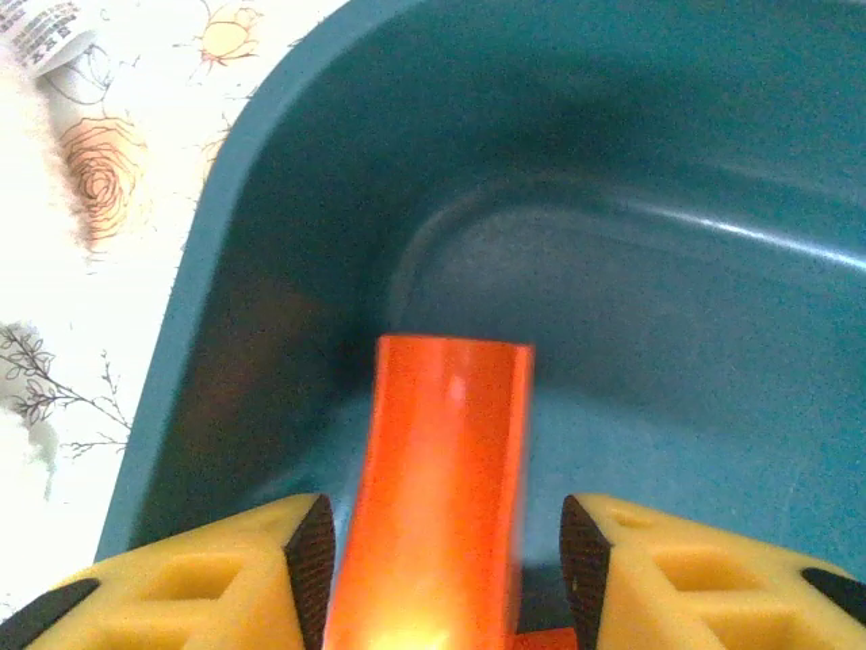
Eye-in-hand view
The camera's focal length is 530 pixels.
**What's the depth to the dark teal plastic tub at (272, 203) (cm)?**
7.5 centimeters

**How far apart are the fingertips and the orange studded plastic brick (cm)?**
1.5 centimeters

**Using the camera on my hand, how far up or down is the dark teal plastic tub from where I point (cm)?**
Up: 5.5 centimeters

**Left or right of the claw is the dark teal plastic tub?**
Left

